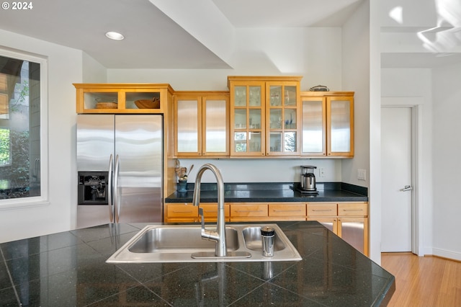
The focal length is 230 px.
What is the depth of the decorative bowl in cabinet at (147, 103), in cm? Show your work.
Edge pixels: (134, 103), (160, 103)
Real size ≈ 30.0 cm
Apparent size = 160 - 134 = 26 px
Depth = focal length × real size / apparent size = 230 × 30.0 / 26 = 265.4 cm
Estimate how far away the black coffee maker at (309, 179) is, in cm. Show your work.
Edge pixels: (307, 165), (309, 193)
Real size ≈ 35.1 cm
Apparent size = √((309 - 307)² + (193 - 165)²) = 28 px
Depth = focal length × real size / apparent size = 230 × 35.1 / 28 = 288.3 cm
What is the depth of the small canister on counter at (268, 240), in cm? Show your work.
Edge pixels: (267, 226), (267, 257)
Real size ≈ 14.0 cm
Apparent size = 257 - 226 = 31 px
Depth = focal length × real size / apparent size = 230 × 14.0 / 31 = 103.9 cm
